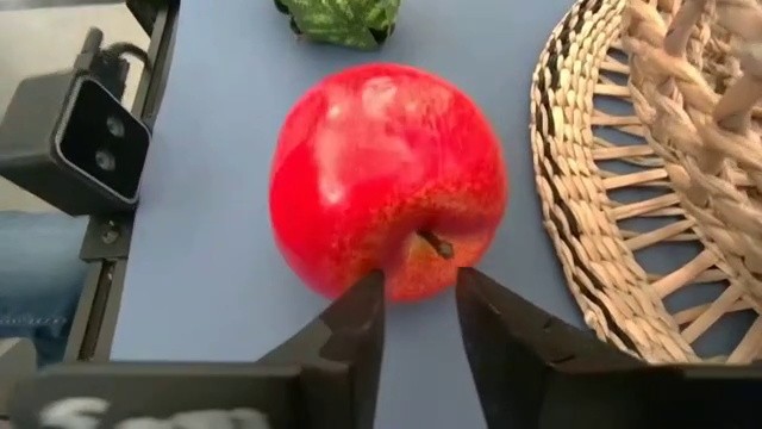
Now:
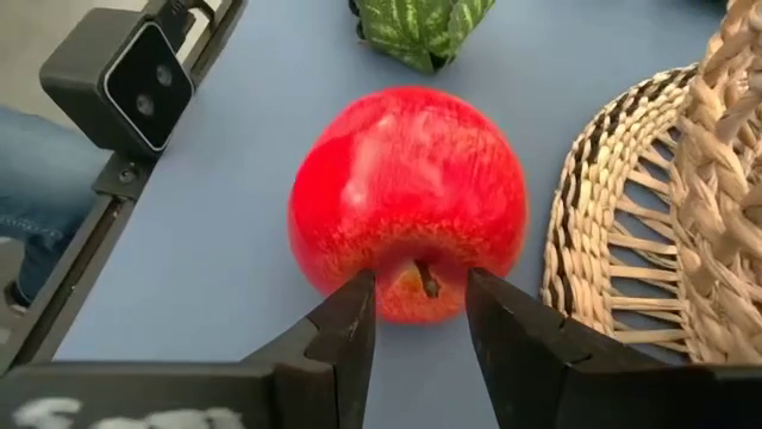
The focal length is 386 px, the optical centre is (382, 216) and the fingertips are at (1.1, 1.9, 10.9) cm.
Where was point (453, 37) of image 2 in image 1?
[386, 6]
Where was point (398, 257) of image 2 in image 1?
[401, 237]
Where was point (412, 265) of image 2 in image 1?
[417, 237]
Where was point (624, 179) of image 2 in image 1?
[591, 95]
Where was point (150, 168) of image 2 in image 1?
[130, 222]
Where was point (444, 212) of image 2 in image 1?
[425, 175]
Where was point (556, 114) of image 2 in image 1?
[505, 54]
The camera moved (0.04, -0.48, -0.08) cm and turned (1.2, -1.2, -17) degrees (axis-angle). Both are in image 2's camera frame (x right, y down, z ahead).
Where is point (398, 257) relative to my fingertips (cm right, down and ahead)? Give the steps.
Match in image 1: (401, 237)
Lens distortion: small
Corrected for the turn = (401, 237) rotated by (-1.2, 1.2, 17) degrees = (401, 251)
Parallax in y = 251 - 257 = -6 px, too small to triangulate
Estimated depth ≈ 11.2 cm
Right of the camera = (x - centre x) · depth / focal length = (398 - 382) · 11.2 / 386 = 0.5 cm
Down from the camera = (y - centre y) · depth / focal length = (257 - 216) · 11.2 / 386 = 1.2 cm
From the fingertips = (right, down, depth) - fingertips = (0.5, 1.2, 11.2) - (1.1, 1.9, 10.9) = (-0.6, -0.7, 0.3) cm
Between the fingers? yes
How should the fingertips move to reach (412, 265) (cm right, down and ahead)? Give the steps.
Match in image 1: (417, 237)
Lens distortion: small
Corrected for the turn = (417, 237) rotated by (-1.2, 1.2, 17) degrees = (416, 256)
Parallax in y = 256 - 265 = -9 px, too small to triangulate
Estimated depth ≈ 11.5 cm
Right of the camera = (x - centre x) · depth / focal length = (412 - 382) · 11.5 / 386 = 0.9 cm
Down from the camera = (y - centre y) · depth / focal length = (265 - 216) · 11.5 / 386 = 1.5 cm
From the fingertips = (right, down, depth) - fingertips = (0.9, 1.5, 11.5) - (1.1, 1.9, 10.9) = (-0.2, -0.4, 0.6) cm
Between the fingers? maybe
